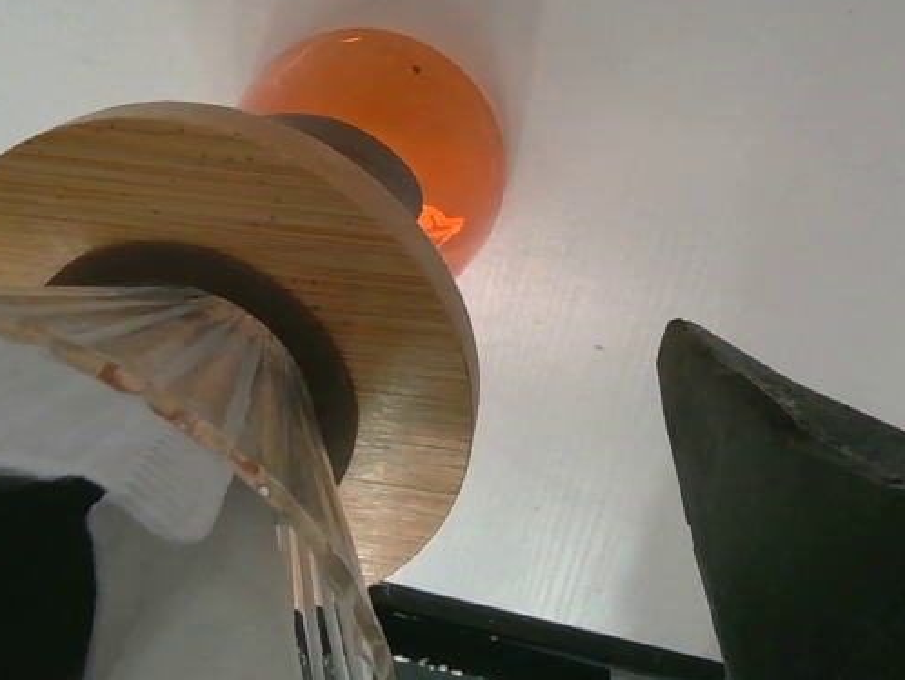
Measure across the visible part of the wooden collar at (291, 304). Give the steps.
True span: about 8.2 cm
Edges: (35, 135), (475, 426)
Span in the image = sqrt((475 - 35)^2 + (426 - 135)^2) = 528 px
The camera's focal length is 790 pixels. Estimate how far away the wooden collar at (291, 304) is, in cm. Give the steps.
Distance from the camera = focal length * true span / span in the image = 790 * 8.2 / 528 = 12.3 cm
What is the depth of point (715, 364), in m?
0.119
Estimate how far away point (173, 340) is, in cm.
9.4
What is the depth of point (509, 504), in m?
0.318
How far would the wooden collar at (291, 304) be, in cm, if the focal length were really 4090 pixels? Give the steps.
Distance from the camera = focal length * true span / span in the image = 4090 * 8.2 / 528 = 63.5 cm
